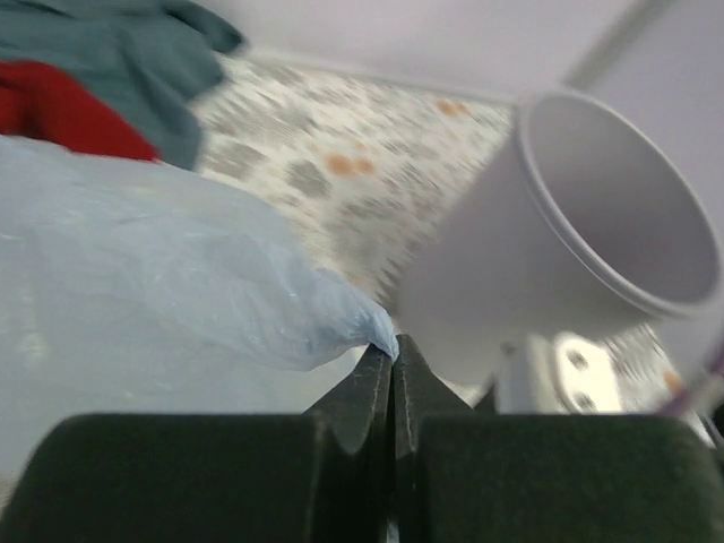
Operator: I need the actual distance from the surface at x=32, y=75 to the surface at x=688, y=113, not the on-screen one.
(A) 1.572m
(B) 0.544m
(C) 0.925m
(D) 0.320m
Robot: (C)
Operator: Tell me how far into the scene the surface at x=261, y=93 sits, measured from the camera.
(A) 0.403m
(B) 0.673m
Robot: (B)
Operator: Guess how far the surface at x=688, y=113 is from the lens.
(A) 2.671m
(B) 1.449m
(C) 0.786m
Robot: (C)
Operator: distance camera the surface at x=696, y=119
(A) 0.415m
(B) 0.775m
Robot: (B)
Operator: i need the depth for the surface at x=477, y=144
(A) 0.835m
(B) 0.204m
(C) 0.522m
(D) 0.326m
Robot: (A)
Operator: What's the depth of the surface at x=75, y=75 in this frame?
(A) 1.168m
(B) 0.532m
(C) 0.788m
(D) 0.359m
Robot: (B)
Operator: From this vantage point, how far off is the surface at x=632, y=363?
(A) 0.722m
(B) 0.492m
Robot: (A)
Operator: How far away from the viewer does the surface at x=32, y=75 sit?
(A) 0.885m
(B) 0.485m
(C) 2.943m
(D) 1.614m
Robot: (B)
